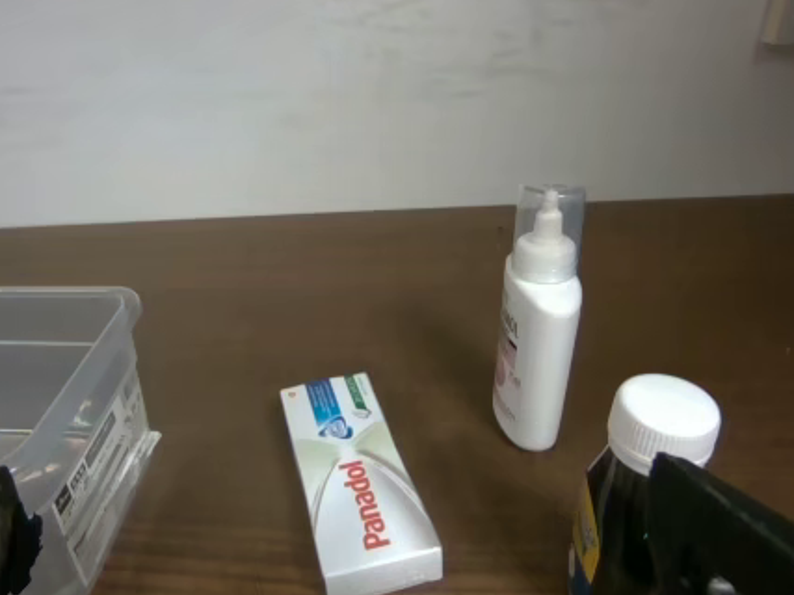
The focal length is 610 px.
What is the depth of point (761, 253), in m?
0.487
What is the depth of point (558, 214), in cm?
28.2
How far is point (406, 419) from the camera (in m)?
0.354
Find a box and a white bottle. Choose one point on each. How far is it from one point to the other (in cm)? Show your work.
Box: pixel (378, 543), depth ~ 25.6 cm
White bottle: pixel (543, 290), depth ~ 28.1 cm
Offset in the image plane ~ 13.4 cm
Depth offset = 28.1 - 25.6 = 2.5 cm
Straight-line distance = sqrt(offset in the image plane**2 + depth offset**2) = sqrt(13.4**2 + 2.5**2) = 13.6 cm
